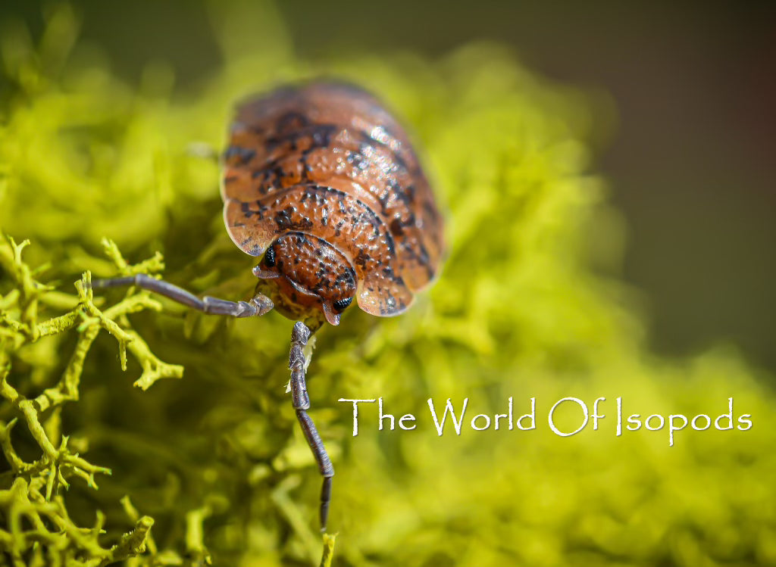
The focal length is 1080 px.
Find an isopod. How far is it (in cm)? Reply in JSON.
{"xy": [320, 221], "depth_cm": 3.0}
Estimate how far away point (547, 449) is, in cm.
4.1
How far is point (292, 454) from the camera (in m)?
0.033
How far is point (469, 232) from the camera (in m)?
0.040
